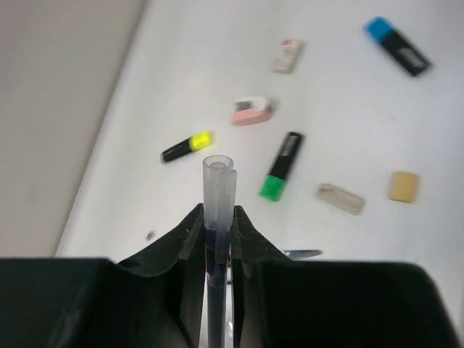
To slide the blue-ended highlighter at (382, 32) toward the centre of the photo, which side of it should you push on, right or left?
right

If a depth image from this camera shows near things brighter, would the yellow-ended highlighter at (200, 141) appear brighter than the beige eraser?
no

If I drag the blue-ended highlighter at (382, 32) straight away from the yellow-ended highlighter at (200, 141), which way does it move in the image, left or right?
right

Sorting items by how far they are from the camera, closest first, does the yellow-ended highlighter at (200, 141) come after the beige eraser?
yes

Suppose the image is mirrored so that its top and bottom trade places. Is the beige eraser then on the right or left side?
right

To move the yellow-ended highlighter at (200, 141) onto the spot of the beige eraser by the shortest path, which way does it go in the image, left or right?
right

